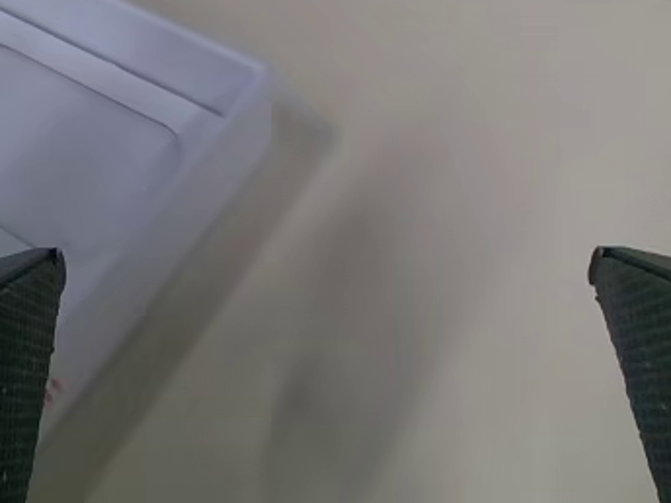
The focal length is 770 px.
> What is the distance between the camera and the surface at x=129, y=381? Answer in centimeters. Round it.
16 cm
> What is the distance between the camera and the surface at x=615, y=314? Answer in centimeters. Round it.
10 cm
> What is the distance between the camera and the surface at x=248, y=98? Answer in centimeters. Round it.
17 cm
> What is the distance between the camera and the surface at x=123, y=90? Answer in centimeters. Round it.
20 cm
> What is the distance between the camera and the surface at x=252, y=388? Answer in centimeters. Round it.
16 cm
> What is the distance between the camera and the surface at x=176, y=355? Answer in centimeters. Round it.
17 cm
